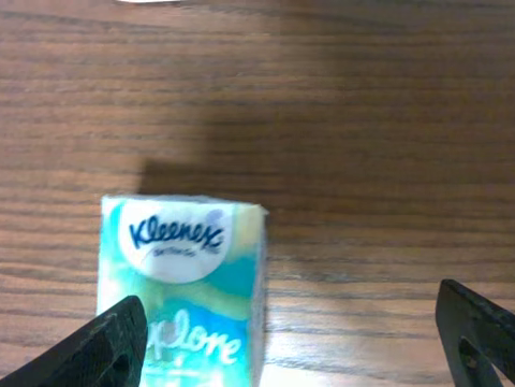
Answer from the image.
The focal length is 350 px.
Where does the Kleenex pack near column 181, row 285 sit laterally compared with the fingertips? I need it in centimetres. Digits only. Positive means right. -2.8
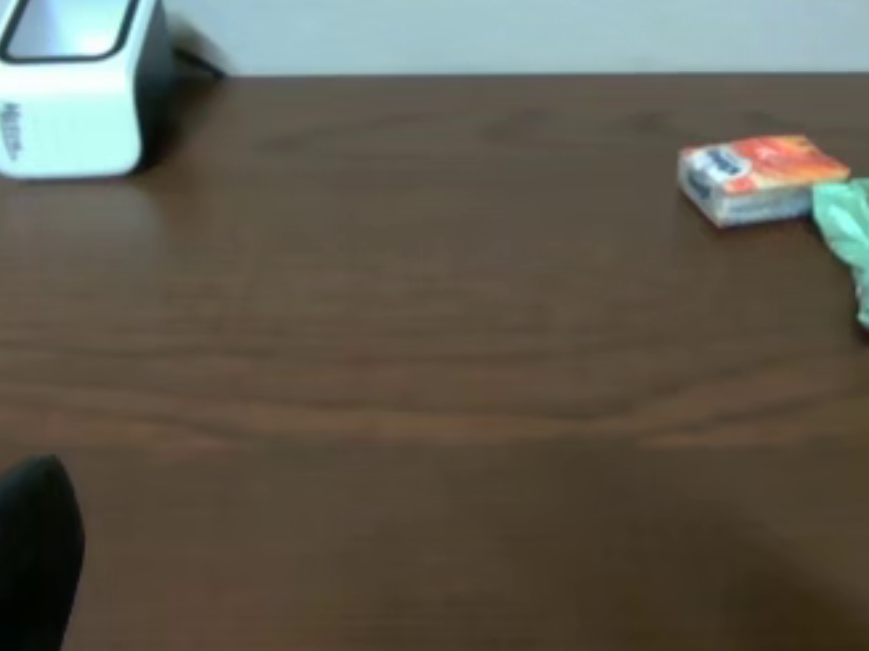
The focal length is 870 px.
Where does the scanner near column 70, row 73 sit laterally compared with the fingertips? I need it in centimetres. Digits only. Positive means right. -22.8
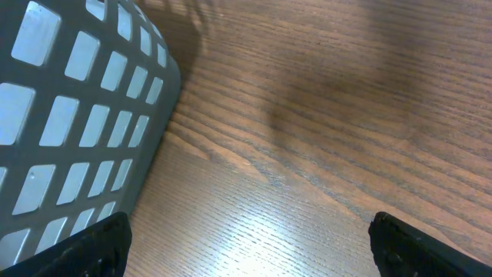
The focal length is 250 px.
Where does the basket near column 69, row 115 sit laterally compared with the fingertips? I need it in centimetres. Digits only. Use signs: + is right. -8.5
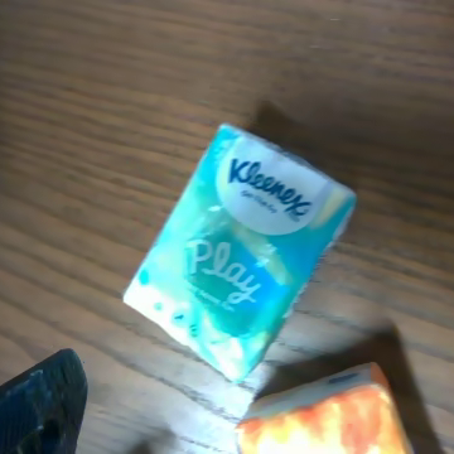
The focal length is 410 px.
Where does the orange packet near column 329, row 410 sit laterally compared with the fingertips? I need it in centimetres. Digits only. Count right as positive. 1.5
